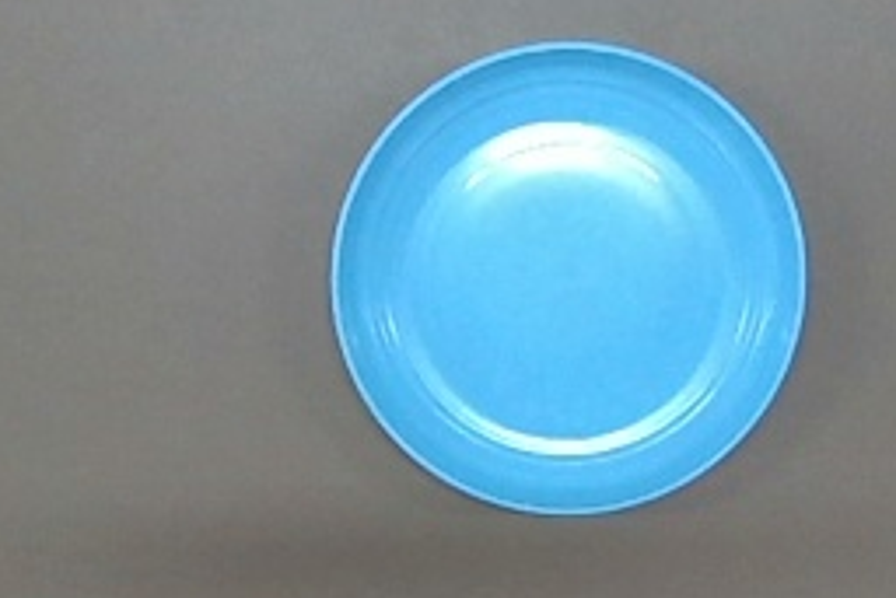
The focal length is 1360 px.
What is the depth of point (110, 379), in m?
0.595
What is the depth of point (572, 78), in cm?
56.7
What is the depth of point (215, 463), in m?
0.600
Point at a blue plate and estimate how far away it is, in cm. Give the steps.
Position in the image: (568, 274)
Edges: (330, 279), (806, 279)
Apparent size = 806 - 330 = 476 px
Actual size: about 19.8 cm
Distance = focal length * actual size / apparent size = 1360 * 19.8 / 476 = 56.6 cm
